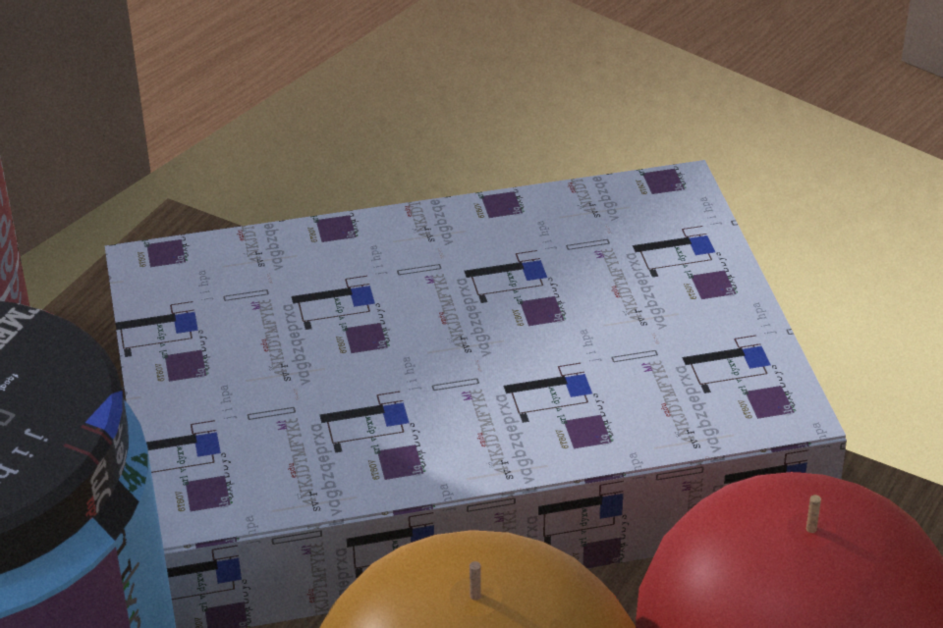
Operator: Camera-to-book seen at (454, 382) range? Tell me briefly.
Robot: Roughly 59.4 centimeters from the viewpoint.
Operator: Distance from point (766, 30) to the book seen at (454, 382)? Answer in a sentence.
Robot: They're about 192.5 centimeters apart.
Operator: closer to camera: point (123, 611) or point (212, 372)? Answer in a sentence.
Robot: I'd say point (123, 611).
Operator: What's the z-distance of point (337, 327) from the camera? Tell me briefly.
Robot: Depth: 61.3 centimeters.
Operator: For my depth test, please say which of point (577, 461) and point (362, 611) is the farther object. Answer in a sentence.
Robot: Point (577, 461), it's more distant.
Operator: Compared with point (718, 441), is point (766, 30) closer to the camera?
Robot: No.
